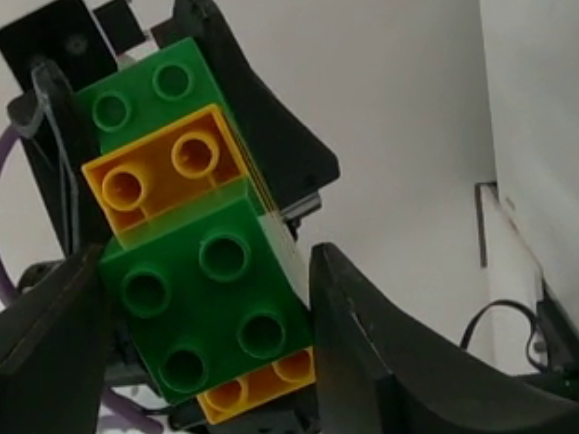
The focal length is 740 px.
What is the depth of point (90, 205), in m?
0.19
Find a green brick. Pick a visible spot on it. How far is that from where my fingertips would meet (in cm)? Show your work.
Where the fingertips would meet: pixel (212, 256), depth: about 14.9 cm
Green brick: pixel (170, 82), depth: about 16.5 cm
Ahead = object depth - fingertip depth = 16.5 - 14.9 = 1.6 cm
Right of the fingertips: about -1.0 cm
Down from the fingertips: about -3.7 cm
Straight-line distance = sqrt(ahead^2 + right^2 + down^2) = sqrt(1.6^2 + (-1.0)^2 + (-3.7)^2) = 4.2 cm
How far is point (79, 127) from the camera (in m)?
0.17
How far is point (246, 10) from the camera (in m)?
0.70
